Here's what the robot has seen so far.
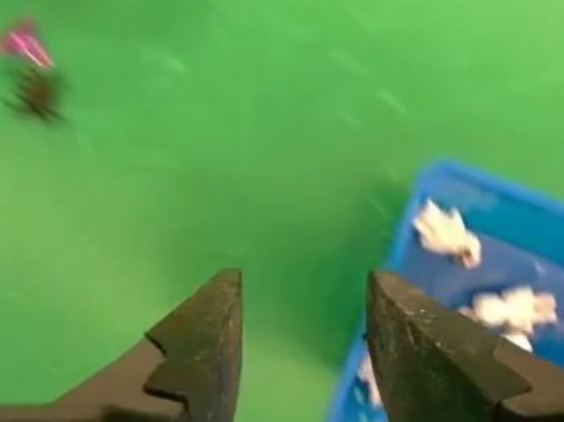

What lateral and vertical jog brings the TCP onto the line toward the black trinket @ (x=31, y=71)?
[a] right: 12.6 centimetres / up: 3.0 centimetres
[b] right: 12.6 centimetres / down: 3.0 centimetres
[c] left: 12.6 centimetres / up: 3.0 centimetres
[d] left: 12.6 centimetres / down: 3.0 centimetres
c

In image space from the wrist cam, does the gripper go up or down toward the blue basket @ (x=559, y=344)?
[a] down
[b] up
a

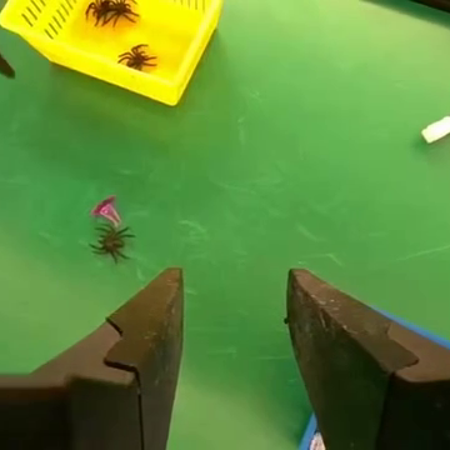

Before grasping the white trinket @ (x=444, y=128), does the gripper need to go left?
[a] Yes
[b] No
b

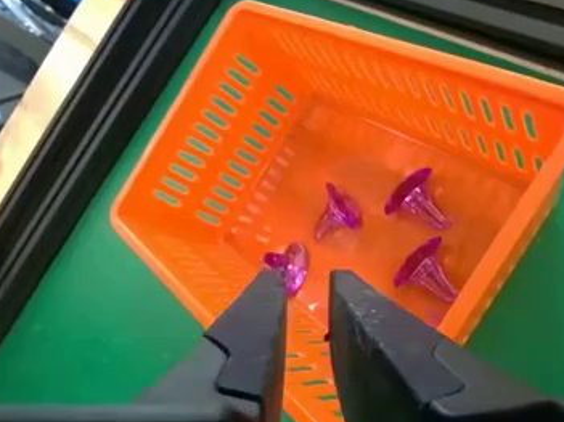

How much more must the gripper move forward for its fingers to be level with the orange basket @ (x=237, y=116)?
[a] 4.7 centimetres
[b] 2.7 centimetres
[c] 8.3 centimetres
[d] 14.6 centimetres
d

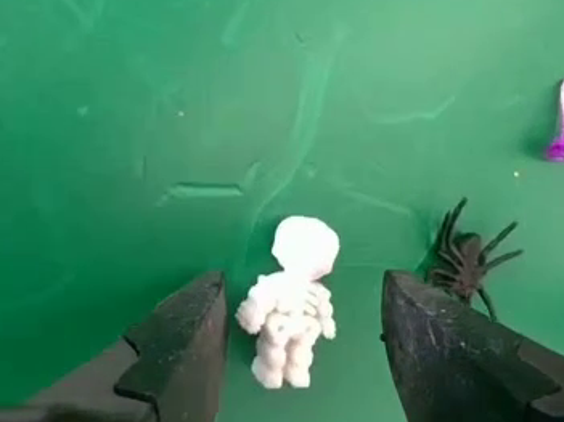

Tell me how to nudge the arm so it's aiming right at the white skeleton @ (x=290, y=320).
Left: 0.6 centimetres / down: 0.5 centimetres

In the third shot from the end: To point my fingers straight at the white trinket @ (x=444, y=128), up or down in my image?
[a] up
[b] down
a

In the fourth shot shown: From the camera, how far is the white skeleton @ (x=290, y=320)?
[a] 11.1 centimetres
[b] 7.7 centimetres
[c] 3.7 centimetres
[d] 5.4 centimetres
a

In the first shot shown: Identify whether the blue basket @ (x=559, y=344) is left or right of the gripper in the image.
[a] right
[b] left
a

